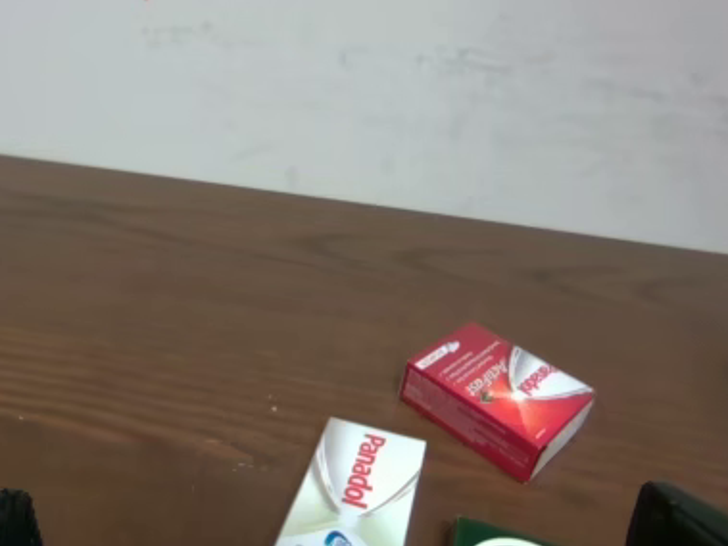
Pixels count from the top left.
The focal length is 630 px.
Q1. Find the depth of the red Panadol box at (509, 402).
A1. The camera depth at the red Panadol box at (509, 402) is 33.6cm.

Q2. For a 18cm opening, is the red Panadol box at (509, 402) narrow enough?
A2. Yes.

